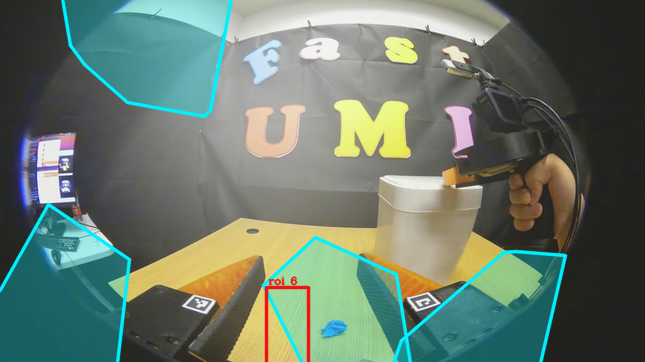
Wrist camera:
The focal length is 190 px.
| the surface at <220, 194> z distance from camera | 786 mm |
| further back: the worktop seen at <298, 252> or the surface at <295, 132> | the surface at <295, 132> |
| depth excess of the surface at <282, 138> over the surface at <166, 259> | 442 mm |
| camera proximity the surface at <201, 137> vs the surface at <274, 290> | the surface at <274, 290> |
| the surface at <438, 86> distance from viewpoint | 737 mm |
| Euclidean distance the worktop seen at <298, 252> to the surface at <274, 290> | 191 mm |
